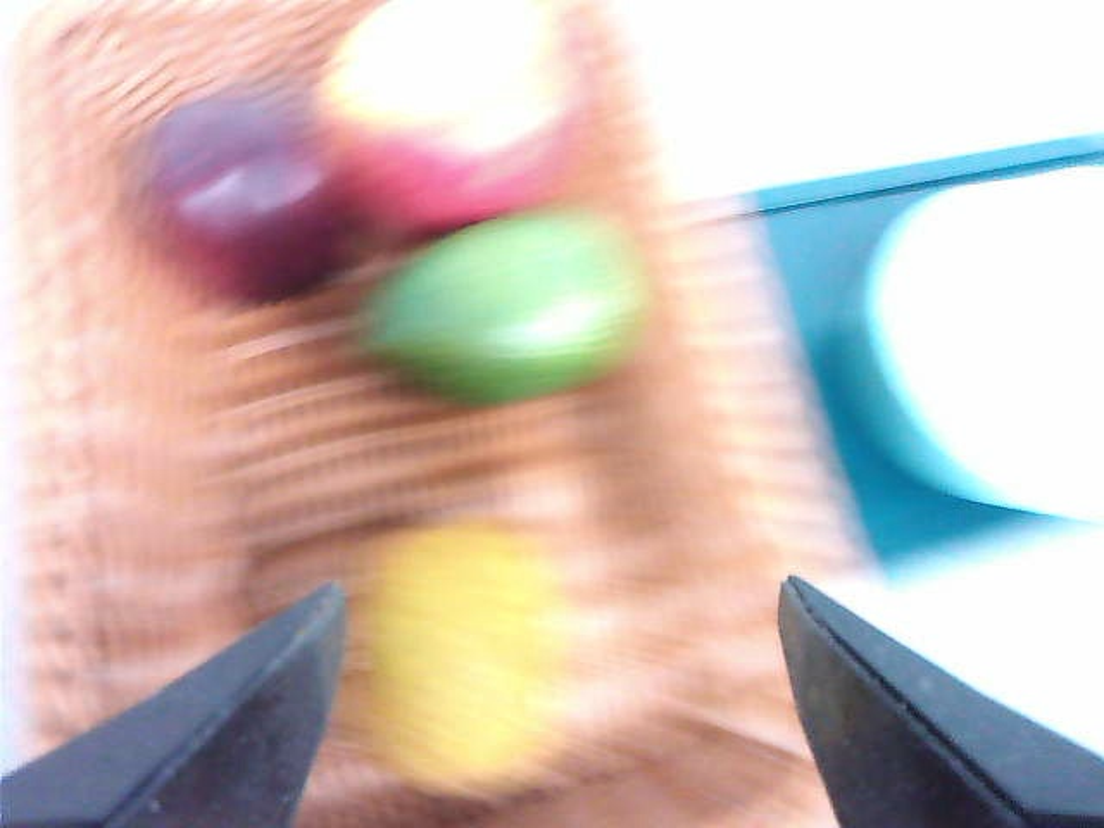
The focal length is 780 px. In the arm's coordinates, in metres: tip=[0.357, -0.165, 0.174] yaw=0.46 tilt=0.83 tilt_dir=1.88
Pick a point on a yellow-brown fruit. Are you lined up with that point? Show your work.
Yellow-brown fruit: pixel (463, 647)
Going straight down, the gripper lands at: (512, 686)
Gap right in the picture ~ -0.015 m
Gap up in the picture ~ 0.008 m
Picture right, in the arm's axes = (cos(yaw), sin(yaw)) = (cos(0.46), sin(0.46)) = (0.896, 0.444)
Picture up, in the arm's axes = (-sin(yaw), cos(yaw)) = (-0.444, 0.896)
Move = gap right * picture right + gap up * picture up = -0.015 * (0.896, 0.444) + 0.008 * (-0.444, 0.896) = (-0.017, 0.001) m
New position = tip + move = (0.357, -0.165) + (-0.017, 0.001) = (0.340, -0.164) m
Distance to move = sqrt((-0.017)**2 + 0.001**2) = 0.017 m
Lined up (within 0.02 m)? 0.017 < 0.02, so yes
